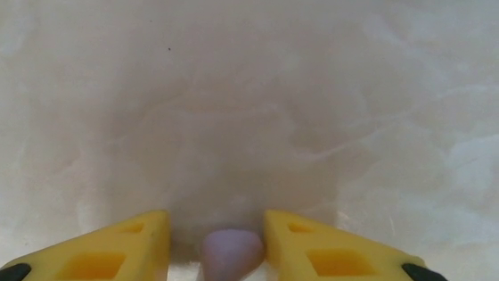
Could you tell me how far to the left or right the purple earbud is from the fingers?
Answer:
0.4 cm to the right.
